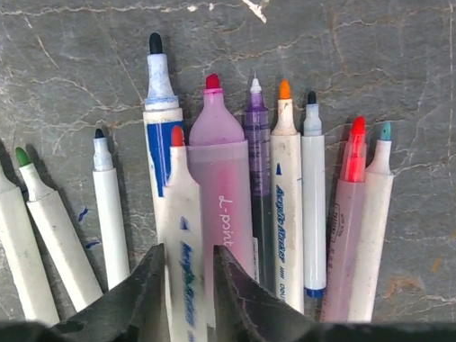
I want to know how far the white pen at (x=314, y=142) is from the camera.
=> About 5.9 inches from the camera.
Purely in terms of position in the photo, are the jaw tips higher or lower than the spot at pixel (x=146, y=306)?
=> The jaw tips are higher in the photo.
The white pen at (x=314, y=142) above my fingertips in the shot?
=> Yes.
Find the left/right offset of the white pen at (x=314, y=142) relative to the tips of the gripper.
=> Roughly 1.9 inches to the right for the white pen at (x=314, y=142).
